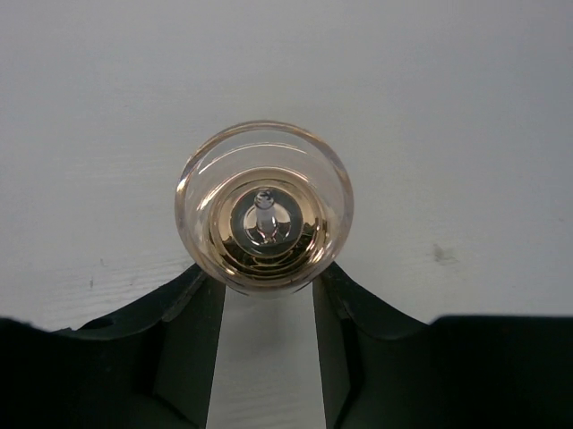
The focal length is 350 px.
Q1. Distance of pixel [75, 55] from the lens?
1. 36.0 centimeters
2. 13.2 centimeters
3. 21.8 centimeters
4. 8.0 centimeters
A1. 3

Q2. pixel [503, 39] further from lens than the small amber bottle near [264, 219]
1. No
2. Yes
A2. 2

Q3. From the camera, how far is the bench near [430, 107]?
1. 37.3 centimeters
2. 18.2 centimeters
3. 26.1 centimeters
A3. 3

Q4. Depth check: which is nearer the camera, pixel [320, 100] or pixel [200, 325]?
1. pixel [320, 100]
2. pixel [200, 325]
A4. 2

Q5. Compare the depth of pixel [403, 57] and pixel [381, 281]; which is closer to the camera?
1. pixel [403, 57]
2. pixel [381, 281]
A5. 2

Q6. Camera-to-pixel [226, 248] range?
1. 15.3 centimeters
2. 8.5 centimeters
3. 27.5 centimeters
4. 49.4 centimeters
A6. 2

